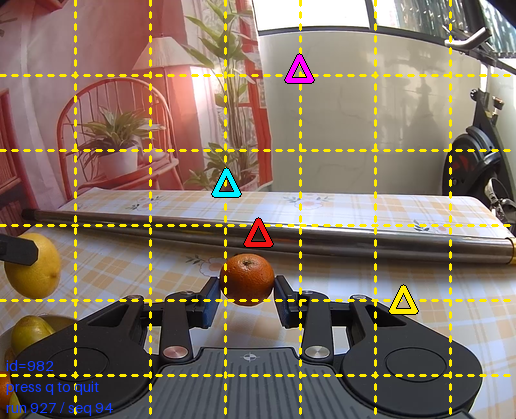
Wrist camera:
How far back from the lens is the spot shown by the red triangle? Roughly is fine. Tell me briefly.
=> The depth is 9 inches.
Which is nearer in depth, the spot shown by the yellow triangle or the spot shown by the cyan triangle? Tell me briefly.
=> I'd say the spot shown by the yellow triangle.
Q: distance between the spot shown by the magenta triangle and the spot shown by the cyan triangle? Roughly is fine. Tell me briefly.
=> I get 28 inches.
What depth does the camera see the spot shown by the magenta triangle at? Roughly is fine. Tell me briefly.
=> 40 inches or so.
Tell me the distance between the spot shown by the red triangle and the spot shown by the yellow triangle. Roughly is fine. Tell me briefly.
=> Straight line: 6 inches.
